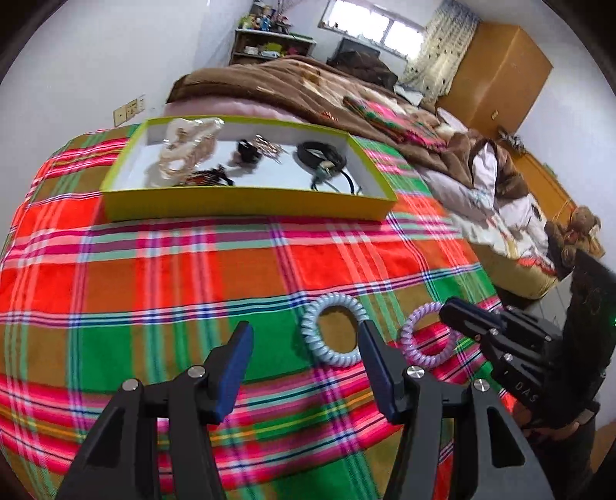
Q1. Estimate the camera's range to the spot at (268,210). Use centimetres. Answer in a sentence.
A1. The camera is separated from the spot at (268,210) by 19.8 centimetres.

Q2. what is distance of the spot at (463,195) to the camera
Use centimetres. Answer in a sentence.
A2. From the viewpoint of this photo, the spot at (463,195) is 55.5 centimetres away.

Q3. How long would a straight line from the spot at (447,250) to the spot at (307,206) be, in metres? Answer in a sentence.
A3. From the spot at (447,250) to the spot at (307,206) it is 0.189 metres.

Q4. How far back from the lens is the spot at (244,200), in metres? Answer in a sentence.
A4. The spot at (244,200) is at a depth of 0.179 metres.

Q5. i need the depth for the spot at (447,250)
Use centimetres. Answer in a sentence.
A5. The distance between the lens and the spot at (447,250) is 25.9 centimetres.

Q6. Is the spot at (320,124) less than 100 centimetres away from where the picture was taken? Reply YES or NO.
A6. YES

